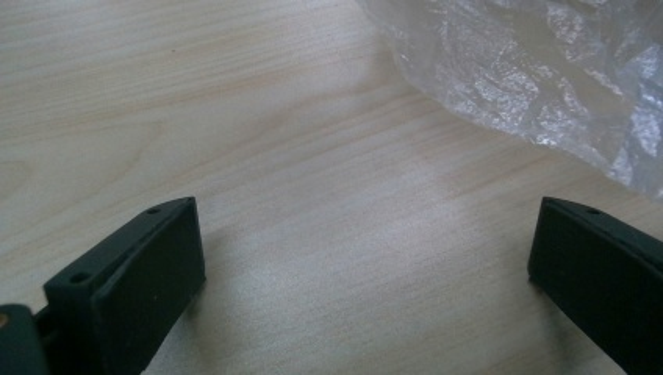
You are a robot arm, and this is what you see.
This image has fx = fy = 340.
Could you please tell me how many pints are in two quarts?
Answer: Four pints
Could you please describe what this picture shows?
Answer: A crinkled piece of clear plastic lies on a light wood-grain surface, with two dark gripper jaws reaching in from the lower corners.
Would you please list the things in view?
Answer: Clear crinkled plastic, wood-grain surface, two dark gripper jaws
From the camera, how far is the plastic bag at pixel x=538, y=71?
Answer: ~133 mm
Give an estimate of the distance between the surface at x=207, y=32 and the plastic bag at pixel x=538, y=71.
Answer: ~138 mm
